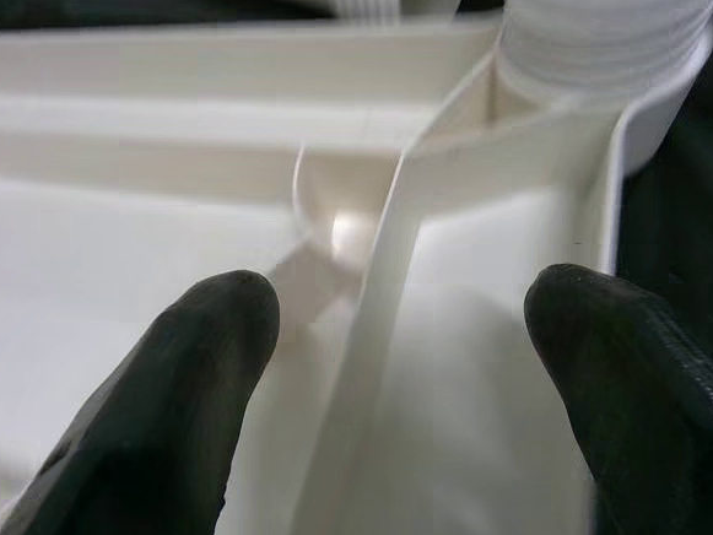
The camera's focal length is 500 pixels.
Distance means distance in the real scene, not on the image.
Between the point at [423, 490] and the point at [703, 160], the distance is 4.8 inches.
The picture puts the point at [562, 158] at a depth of 5.7 inches.
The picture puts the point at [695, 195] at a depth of 5.5 inches.
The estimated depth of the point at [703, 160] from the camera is 5.6 inches.
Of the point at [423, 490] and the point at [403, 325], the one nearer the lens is the point at [423, 490].
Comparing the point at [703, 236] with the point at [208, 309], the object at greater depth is the point at [703, 236].
